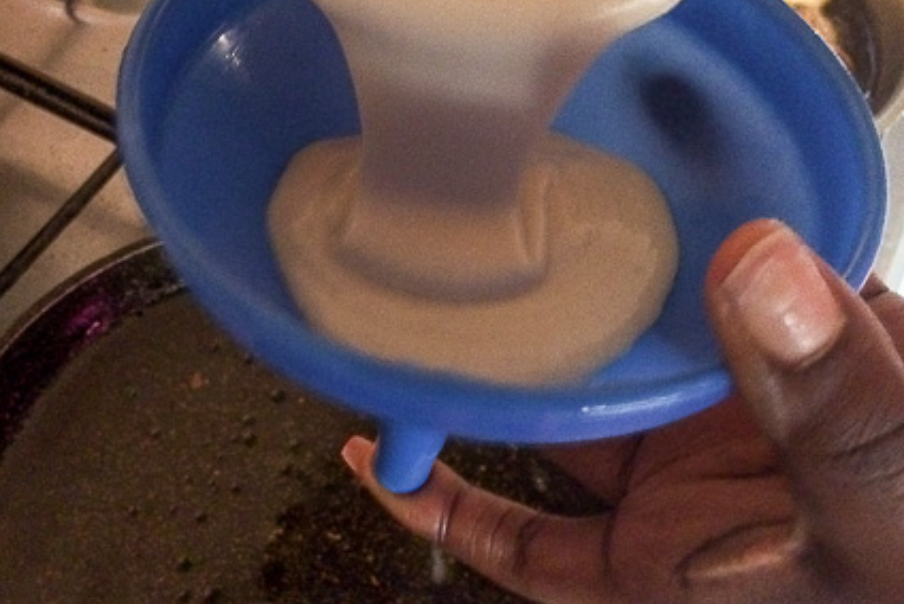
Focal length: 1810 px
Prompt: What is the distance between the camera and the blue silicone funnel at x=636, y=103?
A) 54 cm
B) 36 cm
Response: B

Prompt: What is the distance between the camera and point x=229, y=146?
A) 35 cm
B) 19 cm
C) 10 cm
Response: A

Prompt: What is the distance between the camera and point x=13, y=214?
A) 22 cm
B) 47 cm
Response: B

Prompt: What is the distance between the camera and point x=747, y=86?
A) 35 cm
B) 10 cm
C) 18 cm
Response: A

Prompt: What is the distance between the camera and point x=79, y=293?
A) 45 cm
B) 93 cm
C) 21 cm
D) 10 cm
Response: A

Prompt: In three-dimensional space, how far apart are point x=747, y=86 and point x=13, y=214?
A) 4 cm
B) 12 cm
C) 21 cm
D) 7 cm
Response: C

